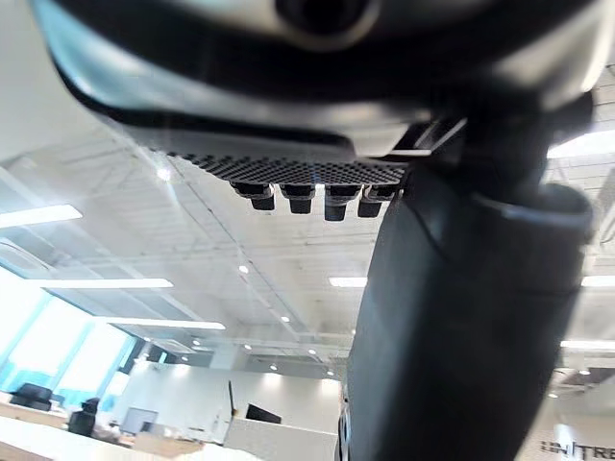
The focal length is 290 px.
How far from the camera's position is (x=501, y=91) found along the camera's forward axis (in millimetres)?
44

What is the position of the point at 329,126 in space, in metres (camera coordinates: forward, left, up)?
(0.052, -0.002, 0.022)

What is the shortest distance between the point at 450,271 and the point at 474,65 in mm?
31

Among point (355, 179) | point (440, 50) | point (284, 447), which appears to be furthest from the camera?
point (284, 447)

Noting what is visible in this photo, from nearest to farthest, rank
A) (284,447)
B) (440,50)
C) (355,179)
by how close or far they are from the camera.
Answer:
(440,50) → (355,179) → (284,447)

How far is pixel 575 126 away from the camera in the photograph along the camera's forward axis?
0.044 meters

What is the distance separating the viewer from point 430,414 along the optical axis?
5.0cm

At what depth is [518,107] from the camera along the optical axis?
4.6 centimetres

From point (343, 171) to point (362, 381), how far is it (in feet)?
0.169

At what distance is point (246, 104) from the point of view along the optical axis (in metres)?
0.049

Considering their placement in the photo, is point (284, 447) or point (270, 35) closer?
point (270, 35)

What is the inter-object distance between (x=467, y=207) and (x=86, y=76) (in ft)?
0.209

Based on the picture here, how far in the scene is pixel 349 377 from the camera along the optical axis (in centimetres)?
7.1

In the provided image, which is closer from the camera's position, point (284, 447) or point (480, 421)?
point (480, 421)

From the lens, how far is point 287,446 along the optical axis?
1107 mm

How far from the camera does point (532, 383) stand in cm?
4.6

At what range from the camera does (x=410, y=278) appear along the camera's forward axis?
0.054m

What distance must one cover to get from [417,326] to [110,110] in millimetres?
66

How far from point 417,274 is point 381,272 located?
0.012 m

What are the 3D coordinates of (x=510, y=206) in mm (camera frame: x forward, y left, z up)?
(45, -30, 6)

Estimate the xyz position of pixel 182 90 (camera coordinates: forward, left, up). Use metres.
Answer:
(0.048, 0.023, 0.026)

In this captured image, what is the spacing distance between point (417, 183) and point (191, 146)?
4.7 centimetres
